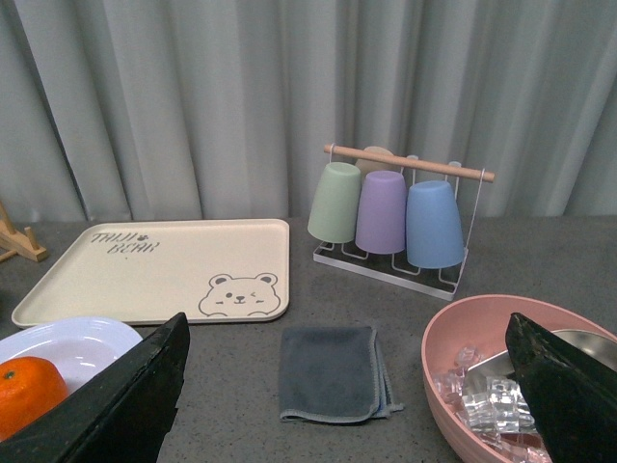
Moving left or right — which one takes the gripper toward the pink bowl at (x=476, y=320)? right
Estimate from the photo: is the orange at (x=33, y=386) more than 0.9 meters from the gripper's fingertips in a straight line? nope
